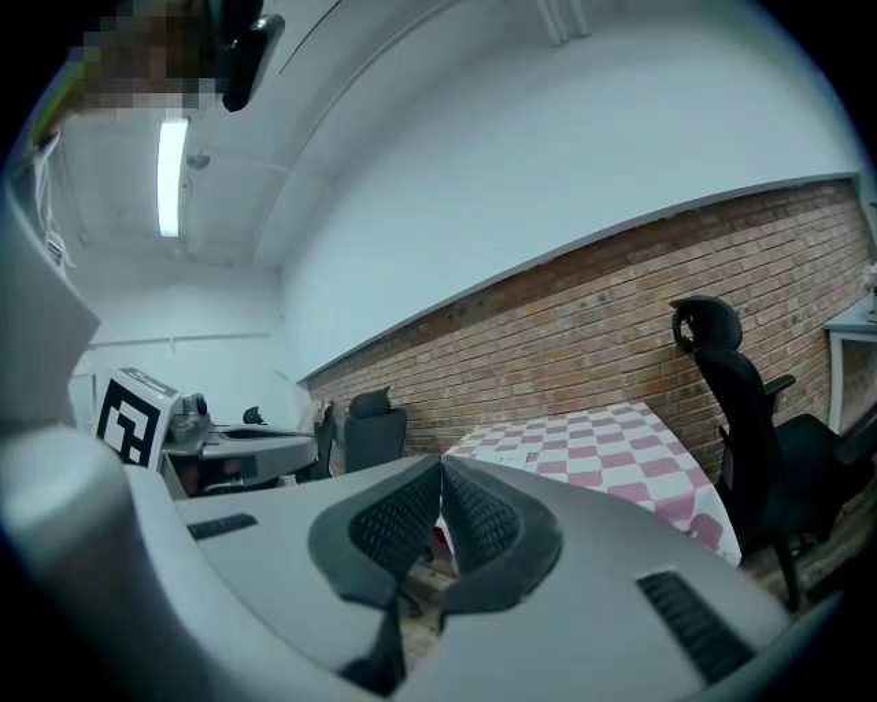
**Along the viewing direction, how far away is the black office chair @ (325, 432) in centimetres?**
About 148.5 cm

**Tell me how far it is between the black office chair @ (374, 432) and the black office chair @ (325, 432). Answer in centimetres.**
About 65.2 cm

